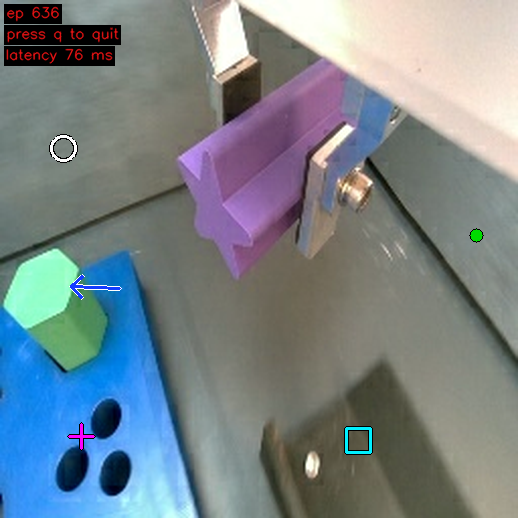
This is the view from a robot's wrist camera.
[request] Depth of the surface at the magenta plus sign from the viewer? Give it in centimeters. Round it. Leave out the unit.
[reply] 20
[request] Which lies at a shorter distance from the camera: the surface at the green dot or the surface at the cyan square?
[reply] surface at the cyan square
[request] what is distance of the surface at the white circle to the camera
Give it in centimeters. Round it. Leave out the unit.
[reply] 31
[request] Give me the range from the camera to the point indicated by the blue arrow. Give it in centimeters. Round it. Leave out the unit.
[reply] 18
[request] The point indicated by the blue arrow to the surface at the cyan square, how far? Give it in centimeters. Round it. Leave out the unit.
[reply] 22
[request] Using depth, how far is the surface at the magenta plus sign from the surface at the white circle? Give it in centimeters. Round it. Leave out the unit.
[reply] 21
